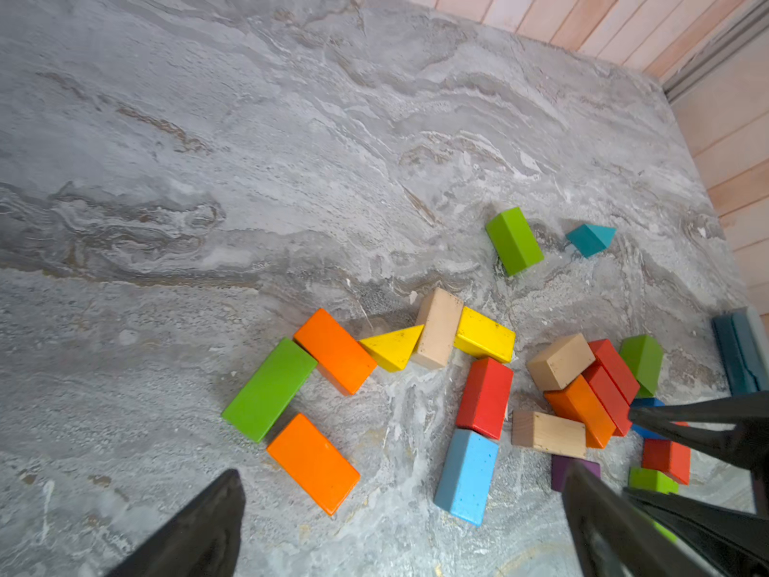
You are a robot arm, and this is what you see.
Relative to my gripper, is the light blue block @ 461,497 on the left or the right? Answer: right
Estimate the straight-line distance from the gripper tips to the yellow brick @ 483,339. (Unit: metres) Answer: 0.200 meters
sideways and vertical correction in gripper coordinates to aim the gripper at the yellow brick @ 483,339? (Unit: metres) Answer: 0.071 meters to the right, 0.072 meters down
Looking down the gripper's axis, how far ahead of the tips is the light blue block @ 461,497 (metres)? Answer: 0.088 meters
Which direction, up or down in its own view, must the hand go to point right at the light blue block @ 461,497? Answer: down
